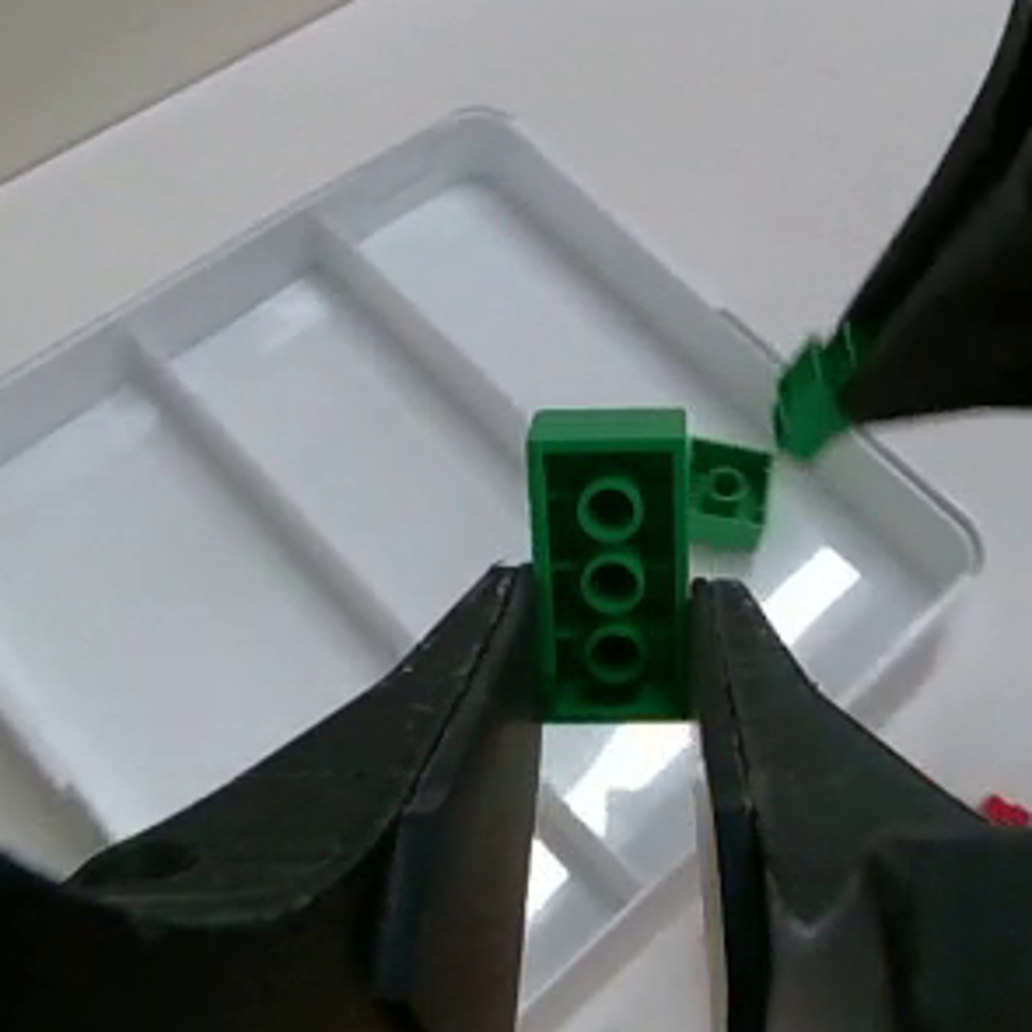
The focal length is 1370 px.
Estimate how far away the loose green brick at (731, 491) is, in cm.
48.2
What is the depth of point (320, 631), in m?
0.452
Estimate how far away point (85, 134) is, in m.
0.552
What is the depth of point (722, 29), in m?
0.641
